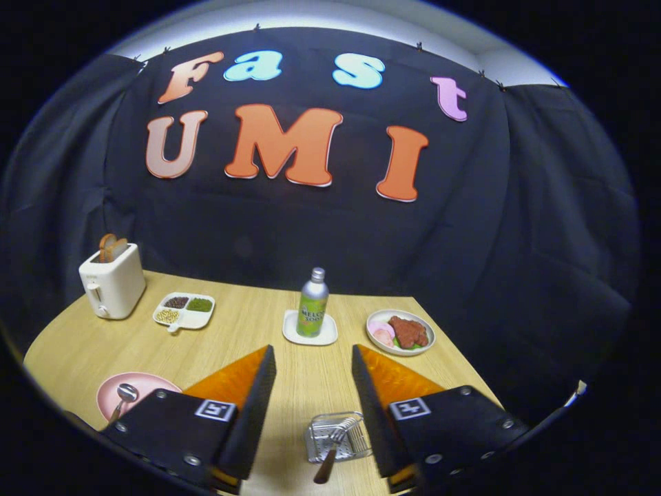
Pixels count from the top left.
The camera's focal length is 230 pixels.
(1) how far the table located at (281, 385) from the bottle located at (313, 303)
A. 29.7 cm
B. 21.2 cm
Solution: B
(2) Say whether pixel (151, 300) is located less than 30 cm from the camera that shot this.
A. No
B. Yes
Solution: A
(3) Can you measure pixel (352, 168) to pixel (195, 276)?
A. 75.5 cm
B. 51.2 cm
C. 111.1 cm
Solution: A
(4) Which sits further from the lens, the table located at (281, 385) or the bottle located at (313, 303)?
A. the bottle
B. the table
Solution: A
(5) What's the distance to pixel (416, 120) from the camera position?
A. 62.9 cm
B. 119.6 cm
Solution: A
(6) the depth at pixel (189, 106)?
A. 54.2 cm
B. 134.7 cm
C. 85.5 cm
D. 34.4 cm
Solution: A
